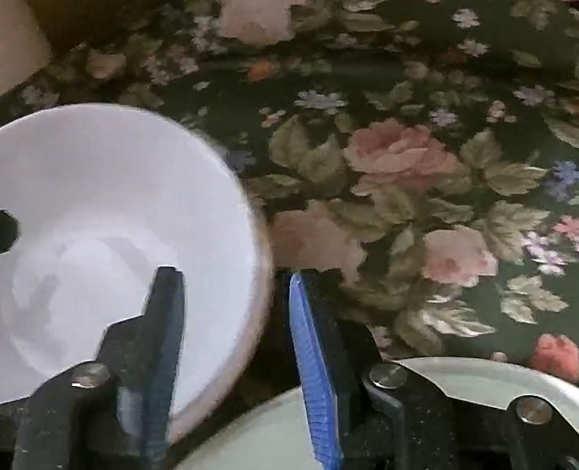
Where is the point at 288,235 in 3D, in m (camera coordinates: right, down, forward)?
(-0.001, 0.000, 0.234)

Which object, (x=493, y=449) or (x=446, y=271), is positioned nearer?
(x=493, y=449)

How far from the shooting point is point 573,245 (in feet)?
0.670

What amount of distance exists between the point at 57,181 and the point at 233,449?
0.126 meters

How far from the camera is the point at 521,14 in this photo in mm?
205

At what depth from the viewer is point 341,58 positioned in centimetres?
28.4

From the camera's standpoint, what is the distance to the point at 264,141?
26.9 centimetres

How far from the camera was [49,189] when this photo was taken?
0.185m

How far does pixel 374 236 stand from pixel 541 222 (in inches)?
3.31

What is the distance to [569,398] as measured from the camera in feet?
0.461

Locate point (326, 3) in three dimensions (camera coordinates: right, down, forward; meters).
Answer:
(0.022, -0.122, 0.238)

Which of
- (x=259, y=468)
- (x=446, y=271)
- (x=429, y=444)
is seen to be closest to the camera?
(x=429, y=444)

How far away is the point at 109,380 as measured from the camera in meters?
0.078

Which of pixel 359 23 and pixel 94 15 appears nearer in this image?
pixel 359 23

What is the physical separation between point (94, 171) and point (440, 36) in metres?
0.184

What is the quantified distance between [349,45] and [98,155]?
15.7 centimetres

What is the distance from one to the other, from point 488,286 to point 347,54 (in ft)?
0.520

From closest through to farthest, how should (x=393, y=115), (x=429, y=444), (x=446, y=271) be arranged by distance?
(x=429, y=444)
(x=446, y=271)
(x=393, y=115)

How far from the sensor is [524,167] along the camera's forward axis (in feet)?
0.762

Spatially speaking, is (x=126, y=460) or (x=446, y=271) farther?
(x=446, y=271)

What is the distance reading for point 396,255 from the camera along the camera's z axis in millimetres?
220

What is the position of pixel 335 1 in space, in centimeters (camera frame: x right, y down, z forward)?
(2.7, -12.1, 23.4)

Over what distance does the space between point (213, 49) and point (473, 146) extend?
6.84 inches
